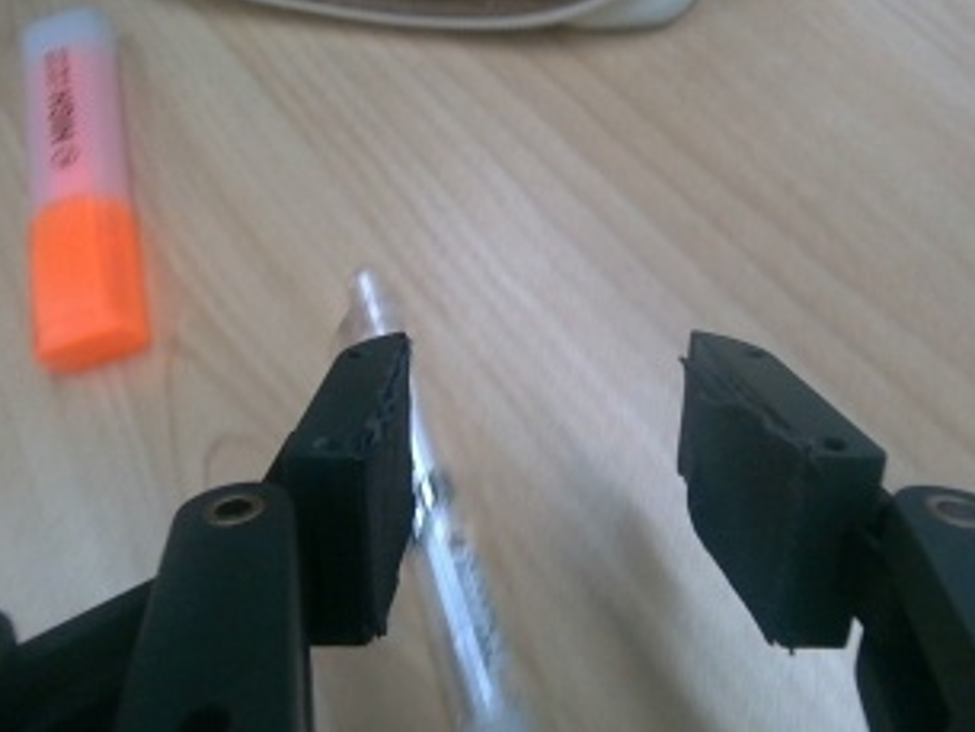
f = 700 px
What's the camera depth reading for the orange highlighter? Around 155 millimetres.
What does the orange highlighter measure across? Best guess: 22 millimetres.
